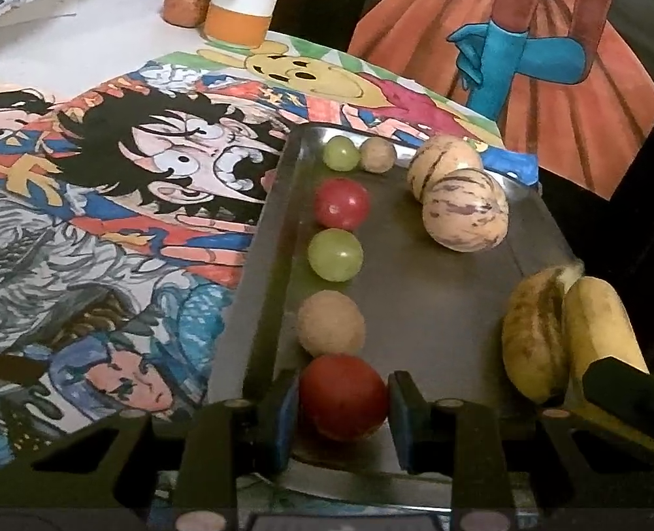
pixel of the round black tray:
not visible
point <477, 9> z-depth:
73 centimeters
